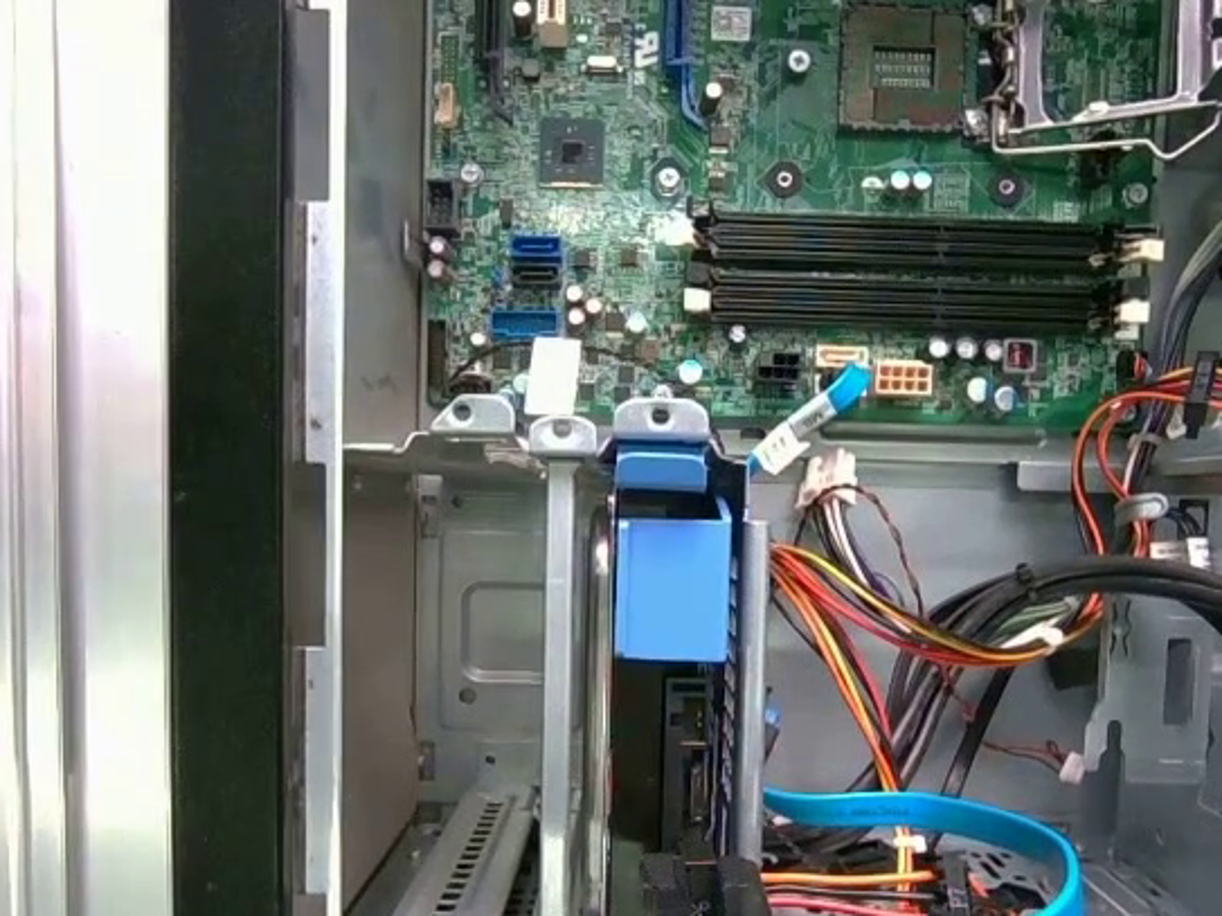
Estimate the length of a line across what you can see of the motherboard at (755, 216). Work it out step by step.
Real size ≈ 24.5 cm
Edges: (426, 216), (1148, 216)
Size in pixels = 1148 - 426 = 722 px
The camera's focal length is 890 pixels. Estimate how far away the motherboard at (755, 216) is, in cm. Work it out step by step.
Depth = focal length · real size / size in pixels = 890 · 24.5 / 722 = 30.2 cm
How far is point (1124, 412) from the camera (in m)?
0.303
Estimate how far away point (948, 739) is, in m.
0.324
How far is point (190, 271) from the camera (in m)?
0.147
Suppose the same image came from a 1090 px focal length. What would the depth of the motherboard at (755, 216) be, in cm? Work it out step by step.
Depth = focal length · real size / size in pixels = 1090 · 24.5 / 722 = 37.0 cm
